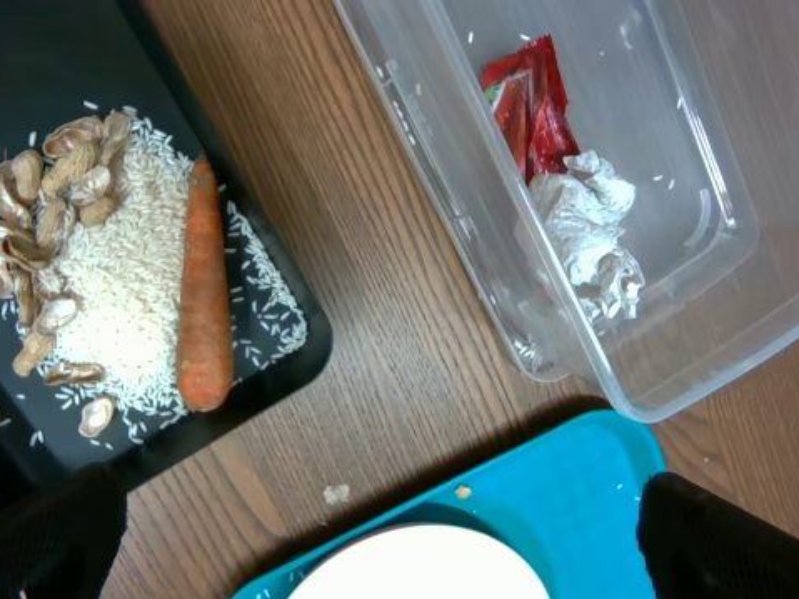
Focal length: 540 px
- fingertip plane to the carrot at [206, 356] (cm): 15
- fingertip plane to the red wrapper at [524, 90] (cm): 24
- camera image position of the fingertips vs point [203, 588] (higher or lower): higher
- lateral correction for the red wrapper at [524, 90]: right
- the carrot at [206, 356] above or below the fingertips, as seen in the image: above
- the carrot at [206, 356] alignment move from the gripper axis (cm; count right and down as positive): [-9, 7]
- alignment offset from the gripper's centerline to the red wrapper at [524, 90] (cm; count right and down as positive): [7, -5]
